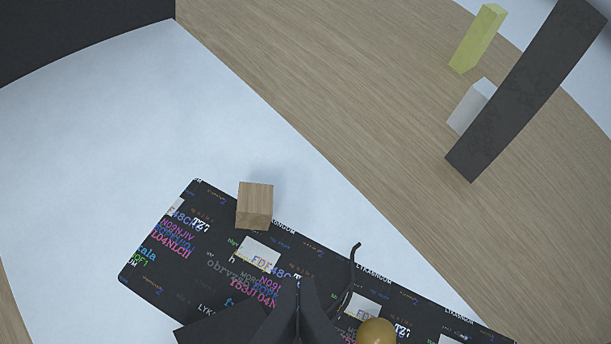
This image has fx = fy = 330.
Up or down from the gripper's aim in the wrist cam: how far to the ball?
About 227 mm down.
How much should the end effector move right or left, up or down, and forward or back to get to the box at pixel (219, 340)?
94 mm left, 211 mm down and 195 mm forward in the gripper frame.
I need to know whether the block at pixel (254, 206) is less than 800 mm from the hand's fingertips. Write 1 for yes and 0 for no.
1
